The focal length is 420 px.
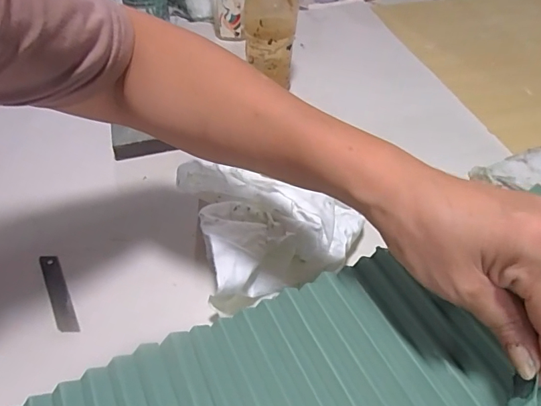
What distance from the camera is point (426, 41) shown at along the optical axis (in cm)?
77.7

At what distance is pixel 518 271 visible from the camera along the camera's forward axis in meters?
0.185

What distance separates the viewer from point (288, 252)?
385 mm

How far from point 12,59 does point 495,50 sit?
0.792 m

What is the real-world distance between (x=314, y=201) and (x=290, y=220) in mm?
37

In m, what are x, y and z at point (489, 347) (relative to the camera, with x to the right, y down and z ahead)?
(0.133, 0.088, 0.255)

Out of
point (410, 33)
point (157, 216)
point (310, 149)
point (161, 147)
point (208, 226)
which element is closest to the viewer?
point (310, 149)

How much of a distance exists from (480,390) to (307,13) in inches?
30.47

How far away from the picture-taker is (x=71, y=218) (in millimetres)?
480

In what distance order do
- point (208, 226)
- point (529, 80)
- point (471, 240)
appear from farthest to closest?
point (529, 80), point (208, 226), point (471, 240)

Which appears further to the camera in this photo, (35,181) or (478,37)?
(478,37)

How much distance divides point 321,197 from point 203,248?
5.31 inches

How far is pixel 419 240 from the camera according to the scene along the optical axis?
20.9 centimetres

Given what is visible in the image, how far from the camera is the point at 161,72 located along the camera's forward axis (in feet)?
0.907

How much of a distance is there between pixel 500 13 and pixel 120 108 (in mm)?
870

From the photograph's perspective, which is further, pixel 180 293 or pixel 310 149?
pixel 180 293

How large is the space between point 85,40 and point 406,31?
0.706m

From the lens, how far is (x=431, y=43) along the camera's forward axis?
0.772 m

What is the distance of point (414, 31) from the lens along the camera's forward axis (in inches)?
31.53

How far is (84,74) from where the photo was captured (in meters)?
0.258

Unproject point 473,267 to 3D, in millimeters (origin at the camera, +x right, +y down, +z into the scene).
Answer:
(95, 30, 195)

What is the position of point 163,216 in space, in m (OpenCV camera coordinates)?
(-0.123, 0.015, 0.483)

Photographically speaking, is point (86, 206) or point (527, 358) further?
point (86, 206)
